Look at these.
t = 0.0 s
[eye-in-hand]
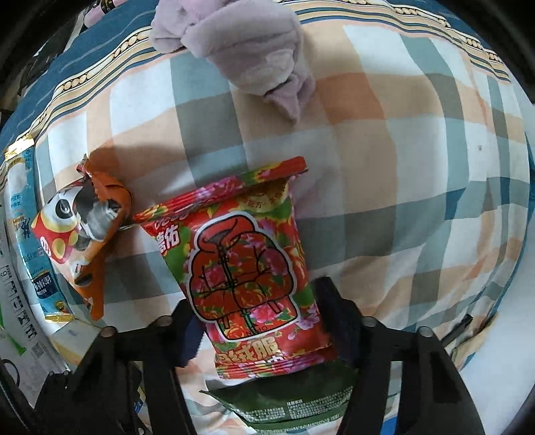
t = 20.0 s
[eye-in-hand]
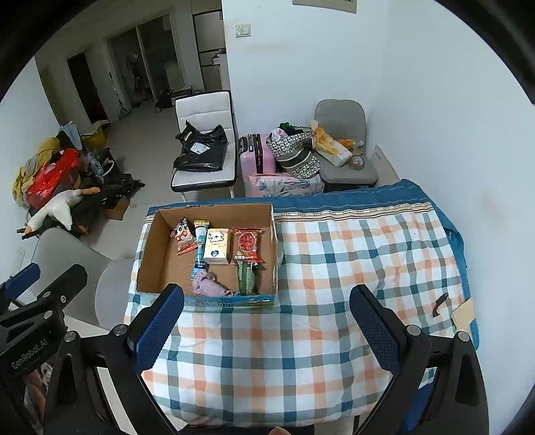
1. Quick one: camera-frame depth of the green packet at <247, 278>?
The distance between the lens and the green packet at <247, 278> is 0.480 meters.
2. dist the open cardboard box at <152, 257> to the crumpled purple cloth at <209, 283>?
The 3D distance between the open cardboard box at <152, 257> and the crumpled purple cloth at <209, 283> comes to 0.180 meters.
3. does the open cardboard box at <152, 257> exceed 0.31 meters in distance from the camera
yes
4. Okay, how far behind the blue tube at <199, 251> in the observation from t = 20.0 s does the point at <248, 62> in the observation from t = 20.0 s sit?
The distance from the camera to the point at <248, 62> in the observation from t = 20.0 s exceeds that to the blue tube at <199, 251> in the observation from t = 20.0 s by 0.424 meters.
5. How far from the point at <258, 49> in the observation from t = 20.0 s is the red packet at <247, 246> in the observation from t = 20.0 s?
The real-world distance between the red packet at <247, 246> in the observation from t = 20.0 s and the point at <258, 49> in the observation from t = 20.0 s is approximately 1.172 meters.
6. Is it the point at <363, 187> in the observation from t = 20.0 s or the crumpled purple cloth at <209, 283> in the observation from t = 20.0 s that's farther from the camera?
From the camera's viewpoint, the farther of the point at <363, 187> in the observation from t = 20.0 s and the crumpled purple cloth at <209, 283> in the observation from t = 20.0 s is the point at <363, 187> in the observation from t = 20.0 s.
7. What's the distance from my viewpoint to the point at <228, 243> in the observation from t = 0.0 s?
The range from the camera to the point at <228, 243> in the observation from t = 0.0 s is 0.082 meters.
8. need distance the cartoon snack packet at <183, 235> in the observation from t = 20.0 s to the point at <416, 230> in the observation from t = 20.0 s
distance from the cartoon snack packet at <183, 235> in the observation from t = 20.0 s to the point at <416, 230> in the observation from t = 20.0 s is roughly 0.759 meters
